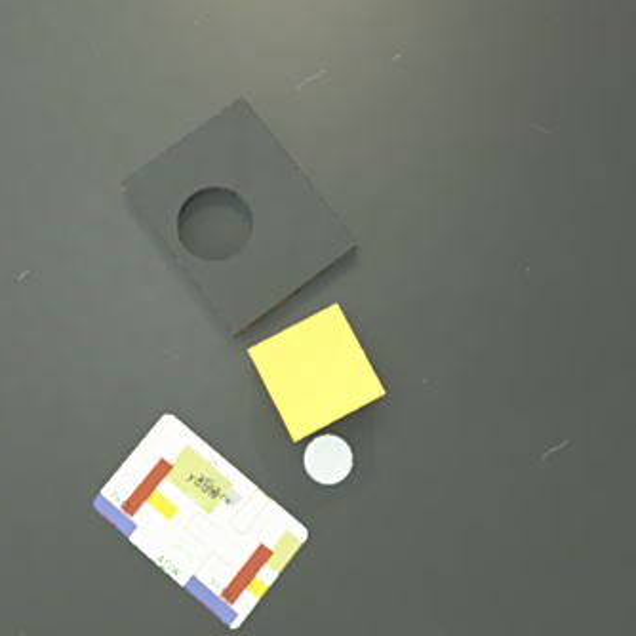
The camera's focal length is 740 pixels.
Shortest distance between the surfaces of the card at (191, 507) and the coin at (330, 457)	0.02 m
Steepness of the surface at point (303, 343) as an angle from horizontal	0°
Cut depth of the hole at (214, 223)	0.01 m
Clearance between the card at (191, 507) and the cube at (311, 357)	0.03 m
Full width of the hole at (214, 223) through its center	0.04 m
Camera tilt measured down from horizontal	83°
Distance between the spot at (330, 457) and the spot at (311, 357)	0.06 m
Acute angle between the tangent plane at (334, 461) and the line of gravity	90°
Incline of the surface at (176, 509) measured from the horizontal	0°
